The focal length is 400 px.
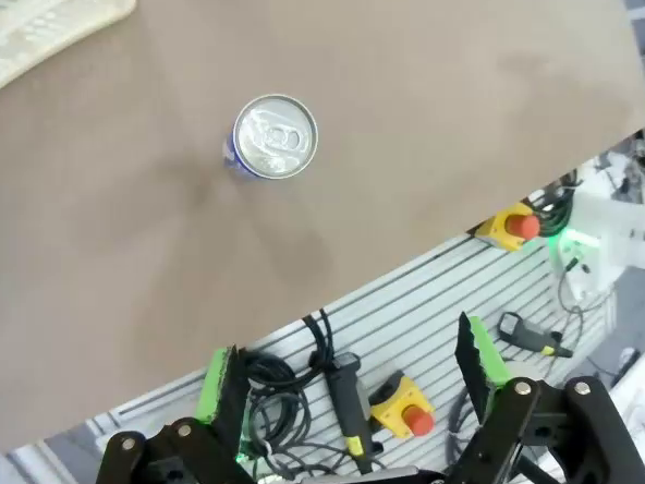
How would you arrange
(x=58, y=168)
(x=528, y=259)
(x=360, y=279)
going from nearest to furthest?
(x=58, y=168) < (x=360, y=279) < (x=528, y=259)

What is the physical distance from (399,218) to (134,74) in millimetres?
302

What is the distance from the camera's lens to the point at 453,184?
42.7 cm

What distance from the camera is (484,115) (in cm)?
42.5

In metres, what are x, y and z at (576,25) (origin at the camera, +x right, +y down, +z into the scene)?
(0.396, -0.338, 0.456)

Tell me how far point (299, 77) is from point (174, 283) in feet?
0.75

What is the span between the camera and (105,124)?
0.31 m

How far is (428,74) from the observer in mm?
396

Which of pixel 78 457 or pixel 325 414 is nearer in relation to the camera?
pixel 325 414

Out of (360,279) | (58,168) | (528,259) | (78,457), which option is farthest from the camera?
(78,457)

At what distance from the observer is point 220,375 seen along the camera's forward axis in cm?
12.0

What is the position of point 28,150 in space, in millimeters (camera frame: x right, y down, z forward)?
(-275, -86, 290)

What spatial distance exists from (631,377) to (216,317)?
0.95m

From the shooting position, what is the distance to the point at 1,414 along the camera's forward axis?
1.017ft

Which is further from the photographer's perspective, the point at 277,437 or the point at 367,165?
the point at 277,437

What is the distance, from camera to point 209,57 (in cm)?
32.8

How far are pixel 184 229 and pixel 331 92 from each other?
0.632ft

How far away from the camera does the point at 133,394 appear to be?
0.36 metres

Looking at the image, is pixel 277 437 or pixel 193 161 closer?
pixel 193 161

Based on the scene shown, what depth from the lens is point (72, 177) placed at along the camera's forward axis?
308mm

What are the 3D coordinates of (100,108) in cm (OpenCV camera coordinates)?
(-20.2, -12.2, 30.6)

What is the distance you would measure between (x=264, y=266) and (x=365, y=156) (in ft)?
0.49

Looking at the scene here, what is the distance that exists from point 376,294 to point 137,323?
34.2cm
